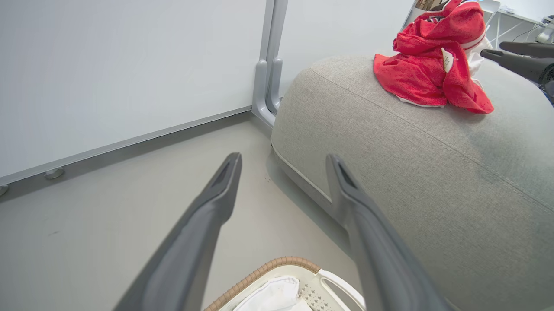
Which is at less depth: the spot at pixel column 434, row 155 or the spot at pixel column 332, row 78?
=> The spot at pixel column 434, row 155
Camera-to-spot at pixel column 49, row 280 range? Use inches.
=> 12.1 inches
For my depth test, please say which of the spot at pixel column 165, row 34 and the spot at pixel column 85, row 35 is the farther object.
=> The spot at pixel column 165, row 34
